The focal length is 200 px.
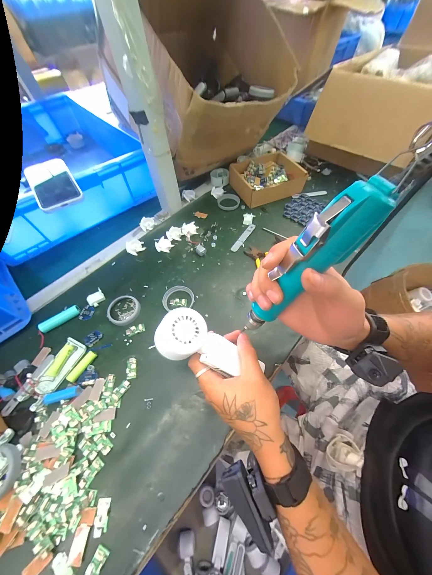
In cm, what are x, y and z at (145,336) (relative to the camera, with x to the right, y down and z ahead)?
(-12.6, 8.7, 36.3)

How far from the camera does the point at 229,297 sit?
0.398 meters

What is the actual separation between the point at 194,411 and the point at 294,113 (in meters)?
1.018

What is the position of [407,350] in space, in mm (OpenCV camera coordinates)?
(256, 84, 272)

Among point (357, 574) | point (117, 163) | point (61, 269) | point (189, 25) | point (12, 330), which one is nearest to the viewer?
point (357, 574)

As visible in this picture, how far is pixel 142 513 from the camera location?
24.7 cm

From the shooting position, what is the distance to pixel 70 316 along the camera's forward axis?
376 mm

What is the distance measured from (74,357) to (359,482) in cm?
51.3

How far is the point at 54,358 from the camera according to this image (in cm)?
34.4

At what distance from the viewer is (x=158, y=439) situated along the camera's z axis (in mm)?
284

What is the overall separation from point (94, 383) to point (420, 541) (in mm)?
459

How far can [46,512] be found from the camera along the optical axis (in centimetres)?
24.3

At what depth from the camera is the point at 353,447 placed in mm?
363

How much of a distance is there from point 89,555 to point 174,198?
0.591 metres

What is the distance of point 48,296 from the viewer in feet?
1.342

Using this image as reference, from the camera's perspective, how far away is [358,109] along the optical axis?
497 millimetres

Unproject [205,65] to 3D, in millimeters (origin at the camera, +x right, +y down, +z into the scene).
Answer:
(-35, -716, 656)

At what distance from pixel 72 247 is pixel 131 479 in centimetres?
49.9

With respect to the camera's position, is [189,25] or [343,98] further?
[189,25]

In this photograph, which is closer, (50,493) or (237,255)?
(50,493)

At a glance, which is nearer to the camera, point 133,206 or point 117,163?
point 117,163

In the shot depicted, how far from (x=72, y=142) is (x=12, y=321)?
2.370ft

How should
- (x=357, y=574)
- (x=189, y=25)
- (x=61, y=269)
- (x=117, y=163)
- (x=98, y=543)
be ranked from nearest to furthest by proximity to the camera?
1. (x=357, y=574)
2. (x=98, y=543)
3. (x=117, y=163)
4. (x=61, y=269)
5. (x=189, y=25)
